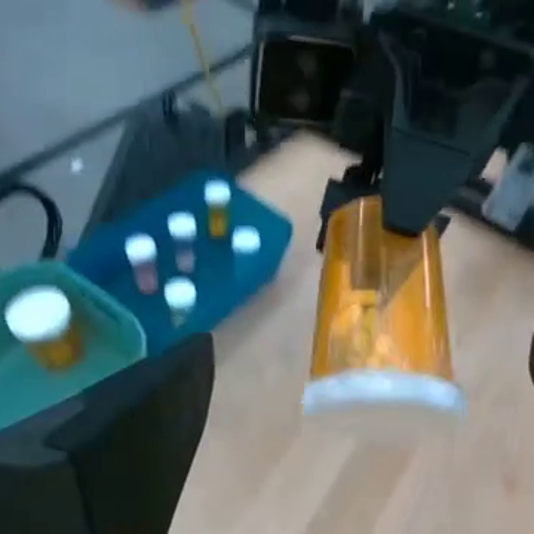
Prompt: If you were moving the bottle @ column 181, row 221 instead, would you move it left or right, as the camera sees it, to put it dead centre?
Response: right

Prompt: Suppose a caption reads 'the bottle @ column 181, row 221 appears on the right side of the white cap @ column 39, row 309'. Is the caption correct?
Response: yes

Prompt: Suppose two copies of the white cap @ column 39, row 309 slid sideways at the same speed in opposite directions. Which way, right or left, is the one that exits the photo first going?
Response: left

